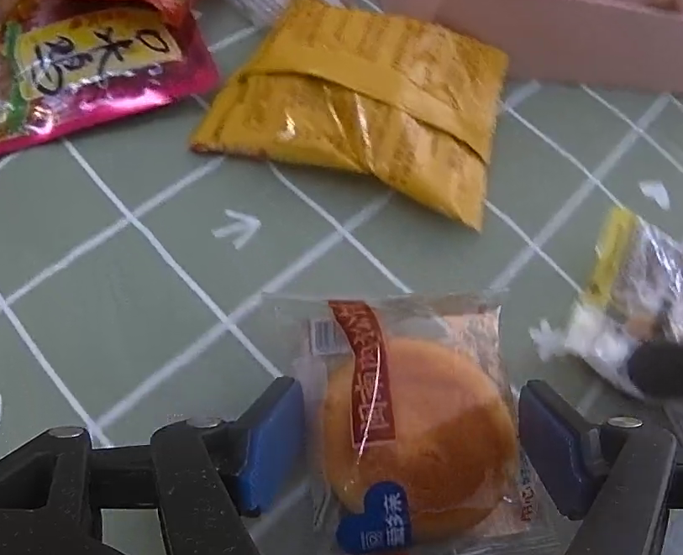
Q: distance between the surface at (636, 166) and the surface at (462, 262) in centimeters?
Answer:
approx. 10.9cm
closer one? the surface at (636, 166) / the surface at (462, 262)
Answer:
the surface at (462, 262)
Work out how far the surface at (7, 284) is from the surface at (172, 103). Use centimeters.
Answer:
approx. 9.0cm
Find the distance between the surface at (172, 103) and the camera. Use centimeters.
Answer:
approx. 22.0cm
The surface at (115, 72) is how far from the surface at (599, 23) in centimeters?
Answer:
approx. 19.7cm
